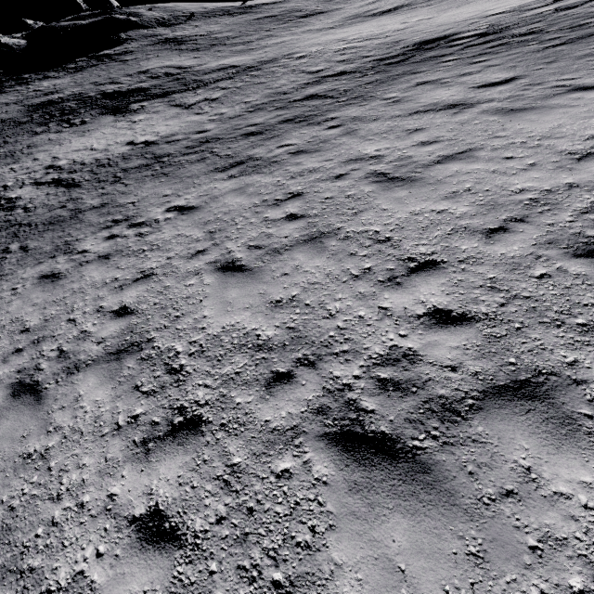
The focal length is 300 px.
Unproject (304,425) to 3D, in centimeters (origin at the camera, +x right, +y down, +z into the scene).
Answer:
(9, 148, 342)

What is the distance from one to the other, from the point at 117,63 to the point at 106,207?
120ft

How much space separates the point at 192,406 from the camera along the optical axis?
4000 millimetres

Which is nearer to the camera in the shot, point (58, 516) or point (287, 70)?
point (58, 516)

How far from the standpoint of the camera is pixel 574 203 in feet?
15.6

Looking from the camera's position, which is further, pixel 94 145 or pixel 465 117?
pixel 94 145

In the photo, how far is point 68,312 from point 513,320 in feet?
27.0

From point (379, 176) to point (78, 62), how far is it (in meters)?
51.4

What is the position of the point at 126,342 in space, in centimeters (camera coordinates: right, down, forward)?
(-303, 82, 528)

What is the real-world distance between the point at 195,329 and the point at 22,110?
35.7 m

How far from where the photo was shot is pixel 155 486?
338 cm

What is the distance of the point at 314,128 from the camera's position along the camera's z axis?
11.1 m

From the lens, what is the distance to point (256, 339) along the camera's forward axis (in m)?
4.53

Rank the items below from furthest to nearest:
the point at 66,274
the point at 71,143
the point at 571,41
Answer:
the point at 71,143 → the point at 571,41 → the point at 66,274

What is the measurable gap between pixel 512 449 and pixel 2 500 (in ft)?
19.5

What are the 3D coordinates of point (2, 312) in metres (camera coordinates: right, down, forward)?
(-7.27, 0.38, 7.32)

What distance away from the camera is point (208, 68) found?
27.5 m

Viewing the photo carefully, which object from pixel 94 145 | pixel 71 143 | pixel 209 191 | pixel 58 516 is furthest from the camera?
pixel 71 143

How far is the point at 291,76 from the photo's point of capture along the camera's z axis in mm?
18453

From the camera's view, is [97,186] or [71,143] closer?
[97,186]

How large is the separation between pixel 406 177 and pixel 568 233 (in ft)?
10.9

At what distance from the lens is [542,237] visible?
14.6 feet

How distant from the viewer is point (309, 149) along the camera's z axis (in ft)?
31.6
